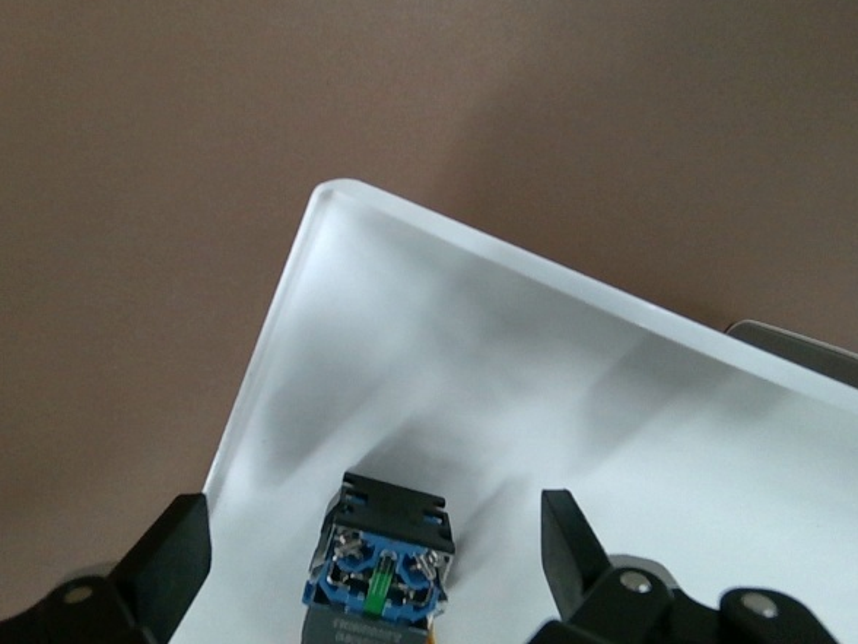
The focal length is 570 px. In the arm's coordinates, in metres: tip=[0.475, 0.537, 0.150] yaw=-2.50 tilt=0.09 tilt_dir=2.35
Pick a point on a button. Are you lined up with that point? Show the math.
Button: at (384, 548)
Where the gripper would land: (376, 483)
Offset right in the image ≈ 0.002 m
Offset up in the image ≈ -0.009 m
Image right, in the arm's axes = (cos(yaw), sin(yaw)) = (cos(-2.50), sin(-2.50)) = (-0.801, -0.598)
Image up, in the arm's axes = (-sin(yaw), cos(yaw)) = (0.598, -0.801)
Move = offset right × image right + offset up × image up = 0.002 × (-0.801, -0.598) + (-0.009) × (0.598, -0.801) = (-0.007, 0.006) m
Target = tip + move = (0.475, 0.537) + (-0.007, 0.006) = (0.468, 0.543) m
Distance to move = √((-0.007)² + 0.006²) = 0.009 m
Lined up (within 0.02 m)? 0.009 < 0.02, so yes
